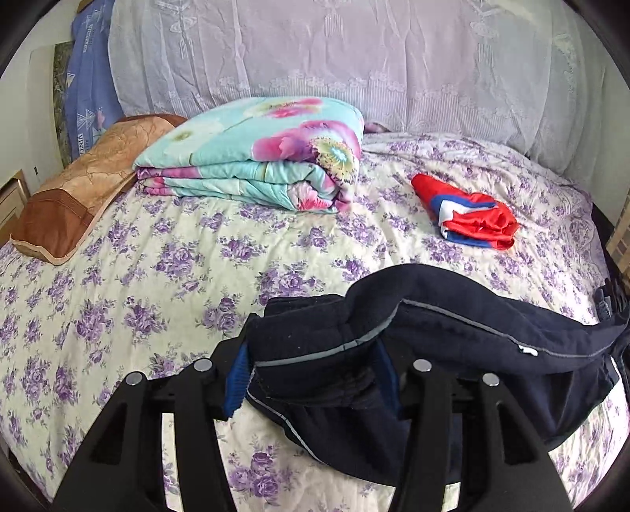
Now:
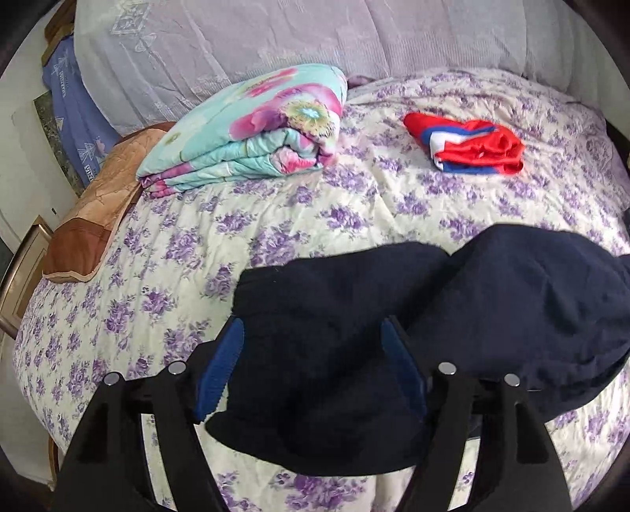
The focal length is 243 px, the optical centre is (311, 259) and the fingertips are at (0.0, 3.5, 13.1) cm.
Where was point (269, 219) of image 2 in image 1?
[281, 256]
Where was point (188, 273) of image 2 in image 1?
[182, 294]
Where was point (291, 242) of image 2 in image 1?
[305, 287]
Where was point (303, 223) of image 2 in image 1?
[318, 269]
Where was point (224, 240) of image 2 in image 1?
[228, 267]
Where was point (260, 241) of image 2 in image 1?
[272, 278]
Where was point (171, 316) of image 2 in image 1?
[158, 338]
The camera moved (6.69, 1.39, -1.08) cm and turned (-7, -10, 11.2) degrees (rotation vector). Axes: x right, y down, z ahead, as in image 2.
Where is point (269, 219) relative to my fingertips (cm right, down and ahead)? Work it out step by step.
In image 1: (281, 256)
Lens distortion: small
Corrected for the turn = (281, 256) rotated by (7, 10, -11.2) degrees = (320, 228)
Parallax in x = 320 − 269 = 51 px
Pixels from centre = 320 − 311 = 9 px
Depth = (focal length × move right − pixels from centre × move ahead) / parallax = (243 × 6.69 − 9 × (-1.08)) / 51 = (1625.67 − (-9.72)) / 51 = 1635.39 / 51 = 32.1 cm
Right of the camera ≈ -5.7 cm
Down from the camera ≈ -5.4 cm
Offset = (right, down, depth) − fingertips = (-5.7, -5.4, 32.1) − (0.0, 3.5, 13.1) = (-5.7, -8.9, 19.0) cm
Is that point where the fingertips would close? no
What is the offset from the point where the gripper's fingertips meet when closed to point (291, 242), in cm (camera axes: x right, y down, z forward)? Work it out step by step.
In image 1: (305, 287)
Lens distortion: small
Corrected for the turn = (305, 287) rotated by (7, 10, -11.2) degrees = (350, 254)
Parallax in x = 350 − 291 = 59 px
Pixels from centre = 350 − 311 = 39 px
Depth = (focal length × move right − pixels from centre × move ahead) / parallax = (243 × 6.69 − 39 × (-1.08)) / 59 = (1625.67 − (-42.12)) / 59 = 1667.79 / 59 = 28.3 cm
Right of the camera = (x − centre x) × depth / focal length = (291 − 311) × 28.3 / 243 = -2.3 cm
Down from the camera = (y − centre y) × depth / focal length = (242 − 259) × 28.3 / 243 = -2.0 cm
Offset = (right, down, depth) − fingertips = (-2.3, -2.0, 28.3) − (0.0, 3.5, 13.1) = (-2.3, -5.5, 15.2) cm
Is that point where the fingertips would close? no
